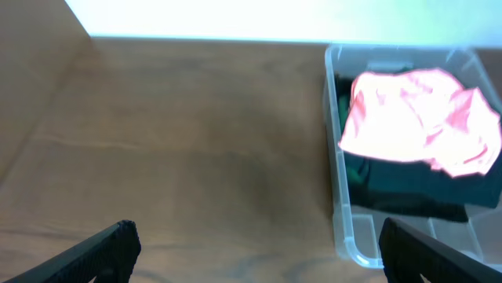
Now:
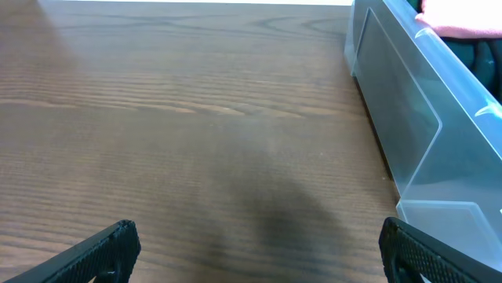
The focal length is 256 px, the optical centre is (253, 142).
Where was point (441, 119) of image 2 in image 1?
[340, 197]
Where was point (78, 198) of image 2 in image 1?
[172, 211]
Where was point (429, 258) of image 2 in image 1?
on the gripper
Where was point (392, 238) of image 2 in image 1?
on the gripper
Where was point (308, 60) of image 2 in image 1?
[297, 107]
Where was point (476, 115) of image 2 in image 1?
[343, 206]
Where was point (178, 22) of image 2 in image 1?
[203, 64]
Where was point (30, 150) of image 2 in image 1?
[137, 181]
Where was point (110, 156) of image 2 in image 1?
[183, 185]
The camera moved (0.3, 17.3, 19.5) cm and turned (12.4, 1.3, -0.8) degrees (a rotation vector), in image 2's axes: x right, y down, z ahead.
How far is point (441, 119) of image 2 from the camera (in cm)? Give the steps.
In image 1: (340, 197)
Lens distortion: small
Corrected for the turn = (340, 197) rotated by (-12.4, -1.3, 0.8) degrees = (339, 259)
Parallax in y = 259 − 119 = 140 px
Pixels from centre = 259 − 142 = 117 px
Depth = (focal length × move down − pixels from centre × move ahead) / parallax = (256 × 17.3 − 117 × 19.5) / 140 = (4428.8 − 2281.5) / 140 = 2147.3 / 140 = 15.3 cm
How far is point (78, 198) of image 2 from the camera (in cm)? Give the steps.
In image 1: (172, 211)
Lens distortion: small
Corrected for the turn = (172, 211) rotated by (-12.4, -1.3, 0.8) degrees = (157, 275)
Parallax in x = 157 − 78 = 79 px
Pixels from centre = 157 − 253 = -96 px
Depth = (focal length × move right − pixels from centre × move ahead) / parallax = (256 × 0.3 − (-96) × 19.5) / 79 = (76.8 − (-1872)) / 79 = 1948.8 / 79 = 24.7 cm
